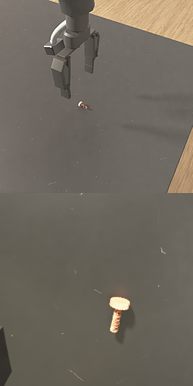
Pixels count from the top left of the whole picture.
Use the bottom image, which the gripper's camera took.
- sensor-to-bolt near (119, 307) distance (mm): 165
- the point at (16, 300) distance from lens (mm): 183
- the point at (51, 330) z distance from camera (mm): 189
- the point at (57, 297) camera depth (mm): 181
- est. distance the point at (57, 297) to the bolt near (119, 307) (mm): 49
- the point at (16, 242) depth value (mm): 170
